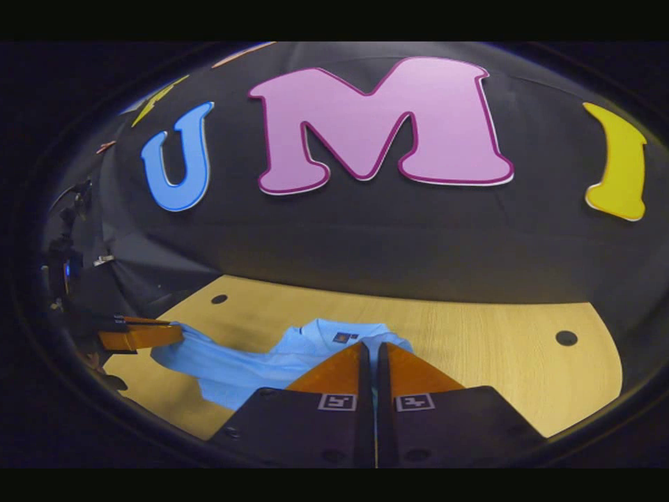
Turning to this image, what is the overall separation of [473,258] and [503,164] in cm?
19.4

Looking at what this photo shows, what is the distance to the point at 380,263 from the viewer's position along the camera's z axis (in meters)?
0.388

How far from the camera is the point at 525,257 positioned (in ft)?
0.823

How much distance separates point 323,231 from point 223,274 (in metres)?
0.518

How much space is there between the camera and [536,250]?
23.0 cm

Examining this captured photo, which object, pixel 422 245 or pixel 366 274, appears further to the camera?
pixel 366 274

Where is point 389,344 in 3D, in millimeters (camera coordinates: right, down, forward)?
(36, 73, 129)

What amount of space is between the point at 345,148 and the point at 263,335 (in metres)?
0.443

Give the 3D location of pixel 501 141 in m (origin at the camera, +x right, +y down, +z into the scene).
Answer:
(0.196, -0.169, 0.159)

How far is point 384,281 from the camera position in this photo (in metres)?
0.421

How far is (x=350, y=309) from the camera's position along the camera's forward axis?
0.475 m

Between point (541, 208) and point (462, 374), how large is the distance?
334 millimetres

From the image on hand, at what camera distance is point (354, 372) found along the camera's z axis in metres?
0.093

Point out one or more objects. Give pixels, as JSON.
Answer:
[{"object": "shirt", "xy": [252, 366]}]

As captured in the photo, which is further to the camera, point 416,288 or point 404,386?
point 416,288

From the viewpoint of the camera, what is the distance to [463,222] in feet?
0.872

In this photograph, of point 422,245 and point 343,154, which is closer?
point 343,154

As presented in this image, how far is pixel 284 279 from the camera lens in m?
0.546
